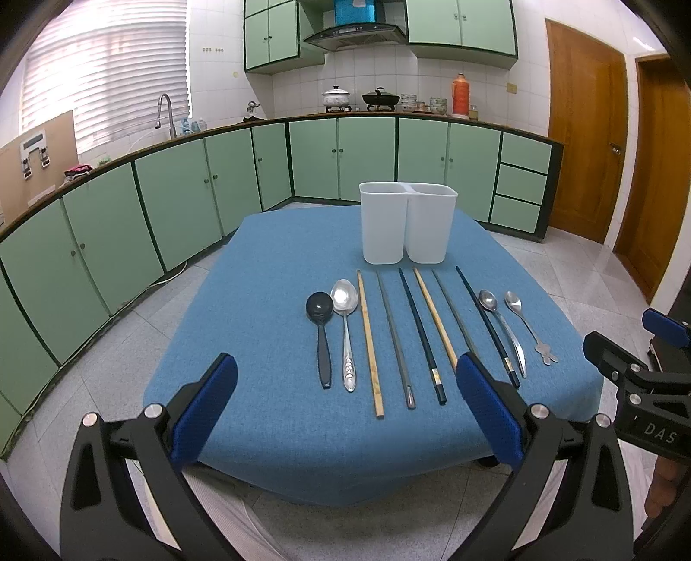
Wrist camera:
Please tell me the depth of the desk at pixel (267, 276) as seen from the camera.
about 41.2 cm
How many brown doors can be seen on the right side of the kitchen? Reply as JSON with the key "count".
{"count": 2}
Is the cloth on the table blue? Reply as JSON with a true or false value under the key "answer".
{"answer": true}
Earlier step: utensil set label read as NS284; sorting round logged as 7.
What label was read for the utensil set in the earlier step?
The utensil set label was read as NS284.
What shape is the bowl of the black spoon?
The bowl of the black spoon is a rounded oval.
